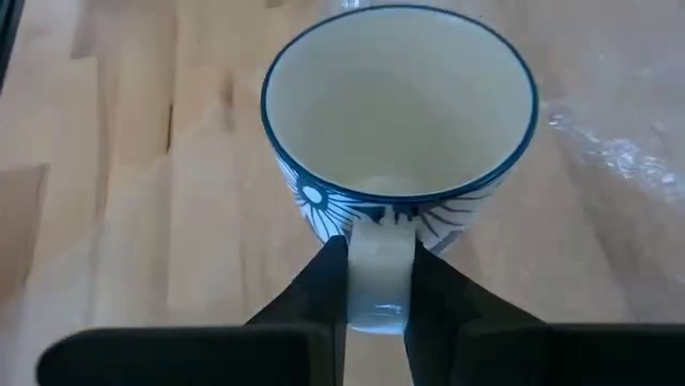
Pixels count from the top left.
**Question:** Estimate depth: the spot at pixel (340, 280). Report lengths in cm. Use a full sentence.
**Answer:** The distance from the camera to the spot at pixel (340, 280) comes out to 8 cm.

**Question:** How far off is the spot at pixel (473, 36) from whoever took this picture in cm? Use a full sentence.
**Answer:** In camera coordinates, the spot at pixel (473, 36) has a depth of 12 cm.

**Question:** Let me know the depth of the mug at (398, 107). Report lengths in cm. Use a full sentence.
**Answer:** By my estimate, the mug at (398, 107) is 14 cm from the camera.

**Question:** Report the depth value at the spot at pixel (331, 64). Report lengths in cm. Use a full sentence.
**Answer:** The range from the camera to the spot at pixel (331, 64) is 13 cm.

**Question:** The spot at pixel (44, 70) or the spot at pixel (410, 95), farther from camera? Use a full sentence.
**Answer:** From the camera's viewpoint, the farther of the spot at pixel (44, 70) and the spot at pixel (410, 95) is the spot at pixel (44, 70).

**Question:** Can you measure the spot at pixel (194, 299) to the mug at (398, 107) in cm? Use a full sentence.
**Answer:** distance from the spot at pixel (194, 299) to the mug at (398, 107) is roughly 15 cm

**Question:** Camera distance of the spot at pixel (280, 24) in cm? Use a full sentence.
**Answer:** The spot at pixel (280, 24) lies at roughly 27 cm from the camera.

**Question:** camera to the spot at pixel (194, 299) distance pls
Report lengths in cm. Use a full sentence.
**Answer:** In camera coordinates, the spot at pixel (194, 299) has a depth of 20 cm.

